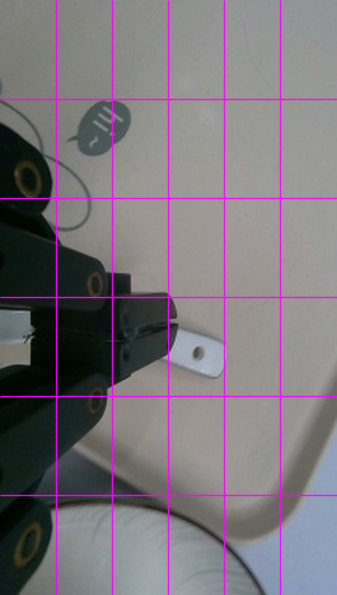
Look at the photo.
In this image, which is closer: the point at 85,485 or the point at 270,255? the point at 85,485
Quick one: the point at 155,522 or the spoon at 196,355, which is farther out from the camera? the spoon at 196,355
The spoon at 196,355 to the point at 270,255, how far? 68 millimetres
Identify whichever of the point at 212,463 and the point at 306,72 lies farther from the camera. the point at 306,72
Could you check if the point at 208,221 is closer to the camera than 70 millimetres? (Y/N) N
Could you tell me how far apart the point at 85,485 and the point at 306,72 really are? 251 millimetres
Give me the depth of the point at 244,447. 162 millimetres
